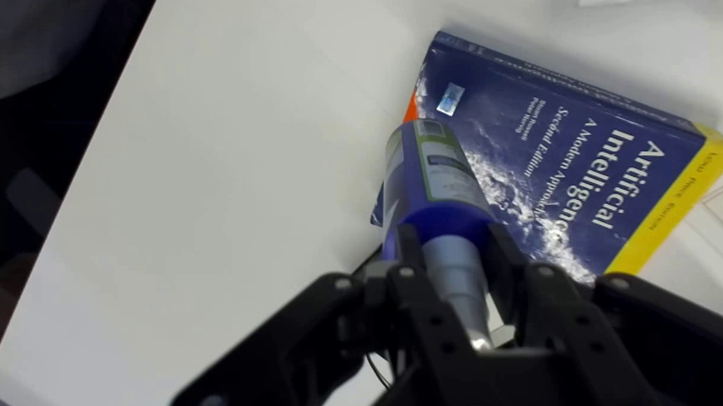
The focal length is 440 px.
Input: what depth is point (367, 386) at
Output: Roughly 64.2 cm.
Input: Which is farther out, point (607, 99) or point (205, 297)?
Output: Point (205, 297).
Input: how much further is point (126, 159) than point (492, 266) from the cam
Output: Roughly 40.6 cm.
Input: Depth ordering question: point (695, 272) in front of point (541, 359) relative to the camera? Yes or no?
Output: No.
